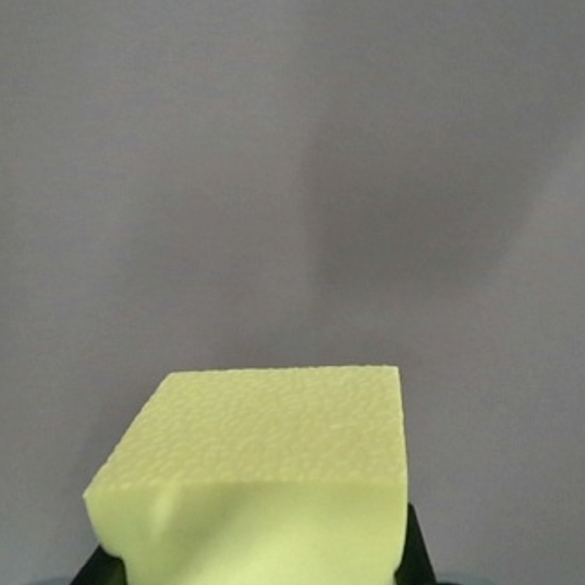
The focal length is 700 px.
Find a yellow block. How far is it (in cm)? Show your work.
Position in the image: (250, 496)
Edge pixels: (99, 538), (402, 538)
Apparent span = 402 - 99 = 303 px
Real span ≈ 5.4 cm
Depth = focal length * real span / apparent span = 700 * 5.4 / 303 = 12.5 cm
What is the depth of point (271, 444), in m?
0.133
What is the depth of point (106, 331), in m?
0.273
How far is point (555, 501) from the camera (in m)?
0.317
